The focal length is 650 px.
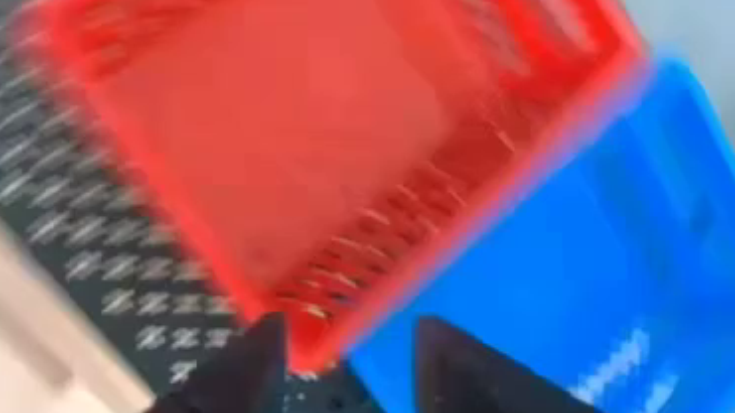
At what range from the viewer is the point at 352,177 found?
23.0cm

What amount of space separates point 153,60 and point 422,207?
9.8 cm

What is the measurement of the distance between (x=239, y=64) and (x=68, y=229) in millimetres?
161

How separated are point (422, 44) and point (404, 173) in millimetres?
49

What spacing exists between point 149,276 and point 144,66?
15.9 cm

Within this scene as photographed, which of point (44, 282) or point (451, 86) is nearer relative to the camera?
point (451, 86)

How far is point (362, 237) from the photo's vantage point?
212mm

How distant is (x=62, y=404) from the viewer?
1.019ft

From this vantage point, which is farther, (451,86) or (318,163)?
(451,86)

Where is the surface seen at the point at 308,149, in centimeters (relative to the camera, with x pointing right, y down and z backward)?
(-2.1, -2.0, -22.4)

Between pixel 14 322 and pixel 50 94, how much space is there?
117 mm

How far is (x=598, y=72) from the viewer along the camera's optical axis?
0.21 metres

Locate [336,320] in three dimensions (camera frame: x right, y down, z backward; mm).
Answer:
(-9, 31, -171)

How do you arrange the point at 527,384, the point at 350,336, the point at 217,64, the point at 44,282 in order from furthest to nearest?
the point at 44,282 > the point at 217,64 > the point at 350,336 > the point at 527,384

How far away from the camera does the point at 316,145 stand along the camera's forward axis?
0.23 meters

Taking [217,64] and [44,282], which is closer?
[217,64]

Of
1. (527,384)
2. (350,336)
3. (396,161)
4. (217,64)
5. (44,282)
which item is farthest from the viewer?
(44,282)

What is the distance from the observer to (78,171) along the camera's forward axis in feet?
1.04

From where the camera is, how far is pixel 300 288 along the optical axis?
203 mm

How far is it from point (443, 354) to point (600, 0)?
0.16 m

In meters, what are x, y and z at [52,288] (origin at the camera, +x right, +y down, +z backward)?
(-0.160, 0.042, -0.311)

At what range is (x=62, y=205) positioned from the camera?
314 mm

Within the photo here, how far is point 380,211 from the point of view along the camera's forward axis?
222mm
